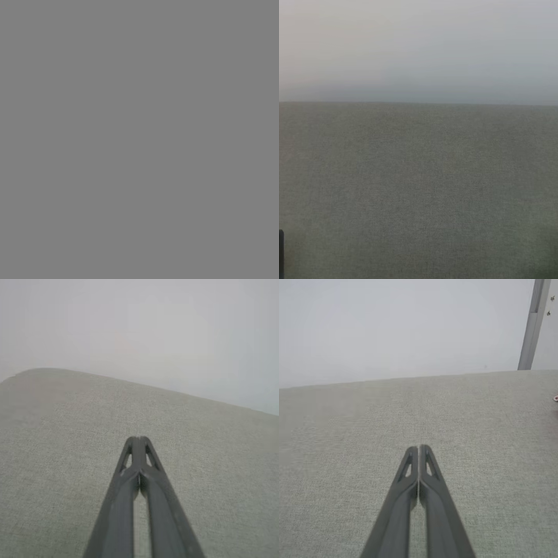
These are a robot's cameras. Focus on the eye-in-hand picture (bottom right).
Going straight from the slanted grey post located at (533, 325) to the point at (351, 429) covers 64.4 cm.
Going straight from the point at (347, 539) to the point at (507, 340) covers 62.3 cm.
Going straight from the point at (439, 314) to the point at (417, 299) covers 7.2 cm.
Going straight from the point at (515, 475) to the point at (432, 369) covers 49.0 cm.
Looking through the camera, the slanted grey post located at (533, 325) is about 60.4 cm away.
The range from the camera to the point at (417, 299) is 52.3 cm.
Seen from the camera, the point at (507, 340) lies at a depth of 57.2 cm.
